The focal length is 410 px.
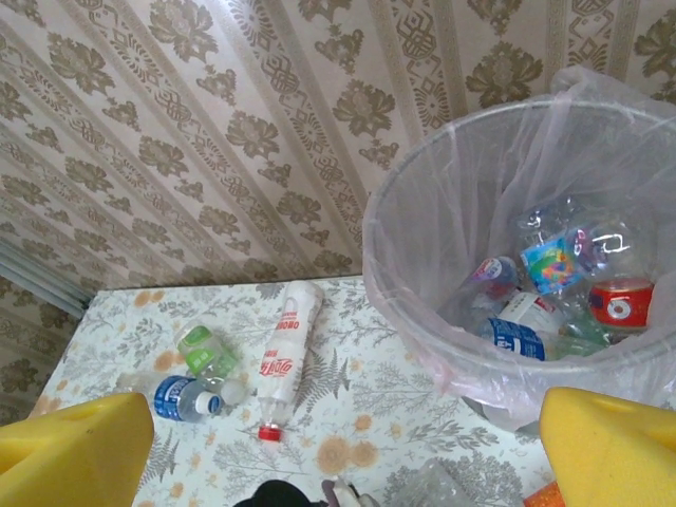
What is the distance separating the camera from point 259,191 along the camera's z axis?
57.7cm

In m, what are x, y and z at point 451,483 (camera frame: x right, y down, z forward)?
(0.127, 0.265, 0.471)

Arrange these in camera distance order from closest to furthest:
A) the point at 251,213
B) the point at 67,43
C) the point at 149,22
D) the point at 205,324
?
the point at 149,22
the point at 67,43
the point at 251,213
the point at 205,324

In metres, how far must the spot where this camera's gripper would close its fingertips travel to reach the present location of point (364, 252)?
0.251

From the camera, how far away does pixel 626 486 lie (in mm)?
68

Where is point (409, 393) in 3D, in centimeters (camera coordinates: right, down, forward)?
(9.1, 18.6, 54.7)

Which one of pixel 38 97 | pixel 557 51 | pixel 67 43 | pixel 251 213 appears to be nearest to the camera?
pixel 557 51

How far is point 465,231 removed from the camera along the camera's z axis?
47.8 cm

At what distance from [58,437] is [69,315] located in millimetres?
1035

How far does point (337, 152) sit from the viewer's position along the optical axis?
19.64 inches

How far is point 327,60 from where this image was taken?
40.4cm

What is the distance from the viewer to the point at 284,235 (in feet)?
2.138

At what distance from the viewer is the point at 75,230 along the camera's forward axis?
2.374ft

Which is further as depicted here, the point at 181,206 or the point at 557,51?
the point at 181,206

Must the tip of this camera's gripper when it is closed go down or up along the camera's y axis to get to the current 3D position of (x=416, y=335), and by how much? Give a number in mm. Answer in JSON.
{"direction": "down", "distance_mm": 21}

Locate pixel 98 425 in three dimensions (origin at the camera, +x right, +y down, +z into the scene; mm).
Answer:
(-45, 32, 75)

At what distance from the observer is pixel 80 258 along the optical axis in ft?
2.644

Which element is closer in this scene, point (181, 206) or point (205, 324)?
point (181, 206)

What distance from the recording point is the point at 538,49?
1.204 ft

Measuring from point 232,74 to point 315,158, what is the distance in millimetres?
135

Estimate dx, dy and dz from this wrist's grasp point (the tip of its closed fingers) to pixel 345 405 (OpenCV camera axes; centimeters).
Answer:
(0.6, 17.4, 47.5)

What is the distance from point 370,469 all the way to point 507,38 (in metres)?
0.496

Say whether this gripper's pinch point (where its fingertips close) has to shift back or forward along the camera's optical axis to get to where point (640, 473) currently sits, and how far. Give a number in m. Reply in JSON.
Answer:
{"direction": "back", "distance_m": 0.029}

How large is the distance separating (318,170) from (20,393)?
2.574 feet

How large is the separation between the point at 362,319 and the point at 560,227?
308mm

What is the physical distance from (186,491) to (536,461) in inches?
18.25

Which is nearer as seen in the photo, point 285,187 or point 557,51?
point 557,51
